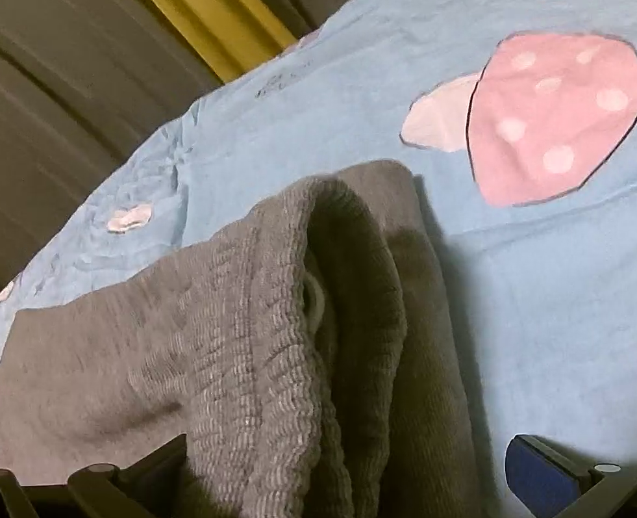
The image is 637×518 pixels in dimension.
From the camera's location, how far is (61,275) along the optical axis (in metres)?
0.514

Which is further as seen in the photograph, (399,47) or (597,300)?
(399,47)

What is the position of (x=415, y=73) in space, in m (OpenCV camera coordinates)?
(0.063, -0.126, 0.306)

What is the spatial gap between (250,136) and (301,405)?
338 millimetres

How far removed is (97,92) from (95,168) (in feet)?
0.833

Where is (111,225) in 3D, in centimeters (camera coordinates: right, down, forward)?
(-22.2, -4.0, 48.7)

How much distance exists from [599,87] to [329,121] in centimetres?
18.7

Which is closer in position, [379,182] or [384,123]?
[379,182]

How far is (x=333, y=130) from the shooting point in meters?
0.324

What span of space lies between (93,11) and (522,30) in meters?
1.111

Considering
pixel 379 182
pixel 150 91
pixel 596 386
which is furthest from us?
pixel 150 91

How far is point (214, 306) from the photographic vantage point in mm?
122

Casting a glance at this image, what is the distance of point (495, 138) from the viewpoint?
227 mm

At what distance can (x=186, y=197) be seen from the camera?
1.342ft

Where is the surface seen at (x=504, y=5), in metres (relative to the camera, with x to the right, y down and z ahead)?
(0.129, -0.188, 0.297)

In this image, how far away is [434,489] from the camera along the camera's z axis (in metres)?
0.128

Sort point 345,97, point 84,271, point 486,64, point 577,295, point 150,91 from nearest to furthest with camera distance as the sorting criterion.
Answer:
1. point 577,295
2. point 486,64
3. point 345,97
4. point 84,271
5. point 150,91

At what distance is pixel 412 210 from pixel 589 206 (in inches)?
3.08

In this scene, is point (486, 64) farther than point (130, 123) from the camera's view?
No

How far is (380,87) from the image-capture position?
0.321 meters

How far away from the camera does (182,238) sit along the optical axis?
1.216ft

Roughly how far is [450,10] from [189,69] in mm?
949

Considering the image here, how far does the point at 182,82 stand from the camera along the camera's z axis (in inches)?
45.63
